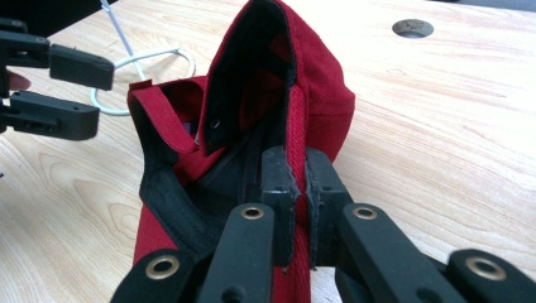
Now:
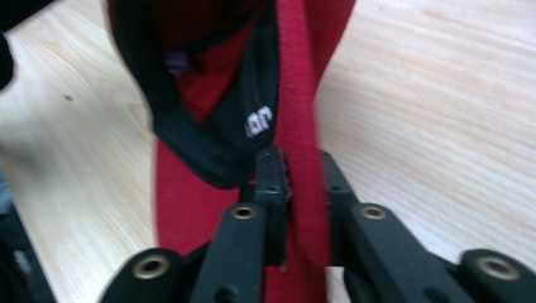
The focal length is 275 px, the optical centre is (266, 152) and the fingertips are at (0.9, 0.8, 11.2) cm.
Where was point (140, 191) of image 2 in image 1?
[85, 277]
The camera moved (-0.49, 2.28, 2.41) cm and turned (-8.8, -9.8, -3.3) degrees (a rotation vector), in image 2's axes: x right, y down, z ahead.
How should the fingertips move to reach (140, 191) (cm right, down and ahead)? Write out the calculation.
Same point in image 1: (85, 277)
Lens distortion: small
With the camera's turn undone = (85, 277) rotated by (8.8, 9.8, 3.3) degrees = (148, 213)
Shift in y = 213 - 191 = 22 px
Pixels from centre = 213 - 152 = 61 px
Depth = (focal length · move down - pixels from centre · move ahead) / shift = (275 · 2.28 - 61 · 2.41) / 22 = (627 - 147.01) / 22 = 479.99 / 22 = 21.8 cm
Right of the camera = (x - centre x) · depth / focal length = (140 - 266) · 21.8 / 275 = -10.0 cm
Down from the camera = (y - centre y) · depth / focal length = (191 - 152) · 21.8 / 275 = 3.1 cm
Offset = (right, down, depth) - fingertips = (-10.0, 3.1, 21.8) - (0.9, 0.8, 11.2) = (-10.9, 2.3, 10.6) cm
Between the fingers? no
